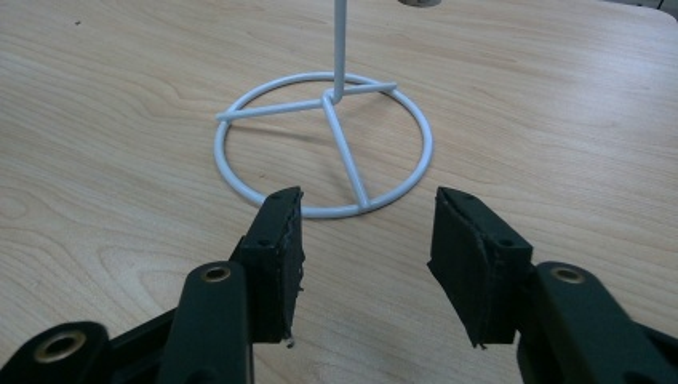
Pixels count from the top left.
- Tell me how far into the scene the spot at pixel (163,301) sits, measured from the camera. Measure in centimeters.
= 14.9
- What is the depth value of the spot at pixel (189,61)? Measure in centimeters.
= 28.4
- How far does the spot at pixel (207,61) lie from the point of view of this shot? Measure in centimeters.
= 28.5
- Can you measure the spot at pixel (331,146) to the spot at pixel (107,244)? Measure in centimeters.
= 12.9
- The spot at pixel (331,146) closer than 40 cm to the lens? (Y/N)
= Y
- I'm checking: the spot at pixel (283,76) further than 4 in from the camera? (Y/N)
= Y
